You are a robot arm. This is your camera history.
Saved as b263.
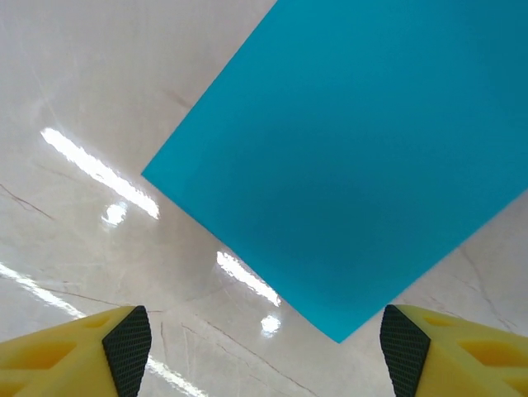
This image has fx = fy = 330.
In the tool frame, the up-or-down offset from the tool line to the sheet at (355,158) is 0.039 meters up.
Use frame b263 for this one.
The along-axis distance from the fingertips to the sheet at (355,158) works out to 0.031 meters.
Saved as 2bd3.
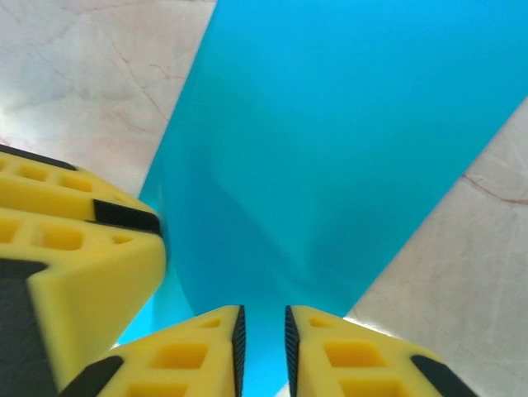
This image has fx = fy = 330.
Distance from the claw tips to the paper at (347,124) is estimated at 0.063 meters.
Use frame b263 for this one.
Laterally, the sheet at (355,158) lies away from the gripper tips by 0.029 meters right.
